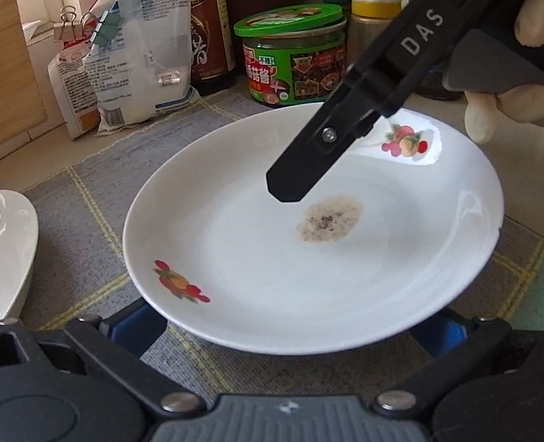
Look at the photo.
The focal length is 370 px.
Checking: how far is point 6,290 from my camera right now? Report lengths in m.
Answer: Roughly 0.186 m.
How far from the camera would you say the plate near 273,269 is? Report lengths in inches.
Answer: 6.3 in or so.
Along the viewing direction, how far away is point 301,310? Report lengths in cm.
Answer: Somewhere near 14.2 cm.
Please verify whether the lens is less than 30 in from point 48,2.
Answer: Yes
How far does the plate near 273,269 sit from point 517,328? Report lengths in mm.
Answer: Straight line: 122 mm.
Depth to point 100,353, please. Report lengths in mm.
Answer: About 77 mm from the camera.
